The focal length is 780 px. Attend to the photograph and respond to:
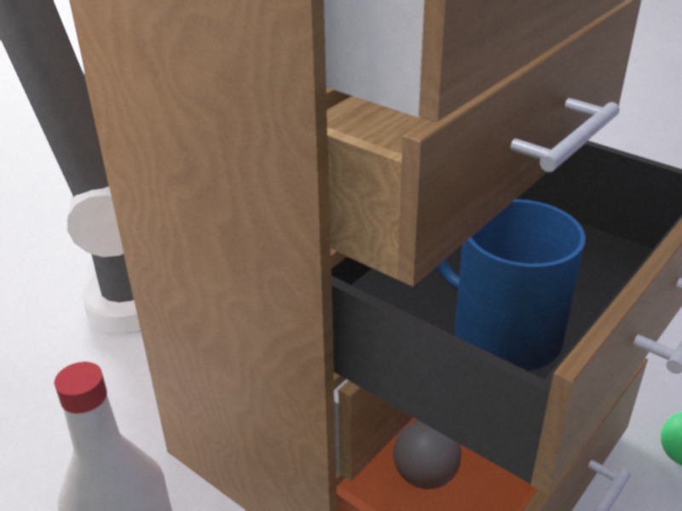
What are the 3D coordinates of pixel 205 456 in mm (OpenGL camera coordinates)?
(-134, -198, -770)

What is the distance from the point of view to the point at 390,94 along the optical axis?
423mm

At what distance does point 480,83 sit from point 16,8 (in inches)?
20.71

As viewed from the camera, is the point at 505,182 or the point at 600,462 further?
the point at 600,462

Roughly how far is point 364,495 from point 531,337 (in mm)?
294

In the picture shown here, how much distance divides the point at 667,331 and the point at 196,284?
632 mm

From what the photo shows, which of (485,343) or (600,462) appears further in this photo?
(600,462)

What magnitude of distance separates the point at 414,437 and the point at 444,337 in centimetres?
27.9

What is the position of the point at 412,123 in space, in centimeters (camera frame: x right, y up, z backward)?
(6.0, 11.1, -65.7)

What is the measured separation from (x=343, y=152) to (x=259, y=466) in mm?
352

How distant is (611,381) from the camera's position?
1.705 ft

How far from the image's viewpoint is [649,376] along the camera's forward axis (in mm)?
911

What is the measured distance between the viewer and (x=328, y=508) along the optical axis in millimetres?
656

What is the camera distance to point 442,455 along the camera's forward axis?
2.406 feet

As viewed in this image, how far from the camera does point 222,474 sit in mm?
765

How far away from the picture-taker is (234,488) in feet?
2.496

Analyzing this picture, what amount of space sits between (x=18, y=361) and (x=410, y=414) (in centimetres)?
59.1

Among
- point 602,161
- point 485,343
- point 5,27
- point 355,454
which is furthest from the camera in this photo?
point 5,27

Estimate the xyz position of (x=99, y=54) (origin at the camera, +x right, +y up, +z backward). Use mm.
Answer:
(-171, 143, -554)

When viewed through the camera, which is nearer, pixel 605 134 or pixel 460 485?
pixel 460 485

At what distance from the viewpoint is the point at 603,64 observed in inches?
23.71

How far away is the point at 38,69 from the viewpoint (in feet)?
2.596

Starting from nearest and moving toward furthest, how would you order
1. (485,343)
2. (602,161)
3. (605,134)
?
1. (485,343)
2. (602,161)
3. (605,134)
